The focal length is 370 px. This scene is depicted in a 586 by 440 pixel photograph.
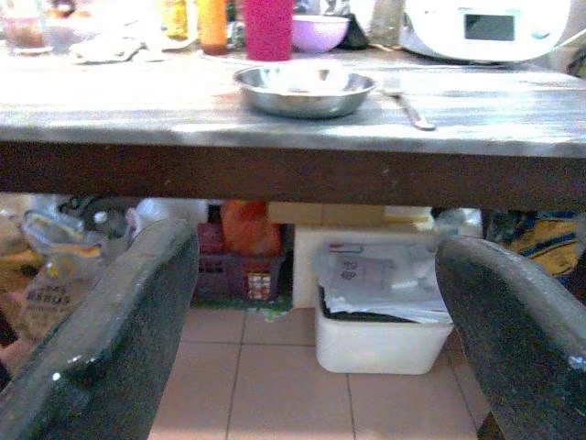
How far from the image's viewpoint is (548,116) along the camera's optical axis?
0.43m

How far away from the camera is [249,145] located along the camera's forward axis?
1.192ft

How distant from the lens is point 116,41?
0.64 metres

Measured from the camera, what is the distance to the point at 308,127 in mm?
365

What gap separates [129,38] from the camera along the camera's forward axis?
0.66 metres

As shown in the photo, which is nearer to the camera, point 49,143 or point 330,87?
point 49,143

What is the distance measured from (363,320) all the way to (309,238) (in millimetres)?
256

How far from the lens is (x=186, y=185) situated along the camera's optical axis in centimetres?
41.7

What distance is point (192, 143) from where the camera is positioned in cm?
36.2

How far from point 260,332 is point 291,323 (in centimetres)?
9.5

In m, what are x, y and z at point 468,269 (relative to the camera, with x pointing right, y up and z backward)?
(0.040, -0.012, -0.087)

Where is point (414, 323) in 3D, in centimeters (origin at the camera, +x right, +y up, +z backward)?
(25.9, -23.4, -82.2)

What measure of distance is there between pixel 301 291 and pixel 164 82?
71.6cm

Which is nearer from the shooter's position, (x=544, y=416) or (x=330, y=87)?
(x=544, y=416)

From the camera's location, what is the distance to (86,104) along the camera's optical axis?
413mm

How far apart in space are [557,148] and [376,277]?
546 millimetres

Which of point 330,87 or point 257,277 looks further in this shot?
point 257,277

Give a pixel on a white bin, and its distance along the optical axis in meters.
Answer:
(380, 307), 0.802 meters
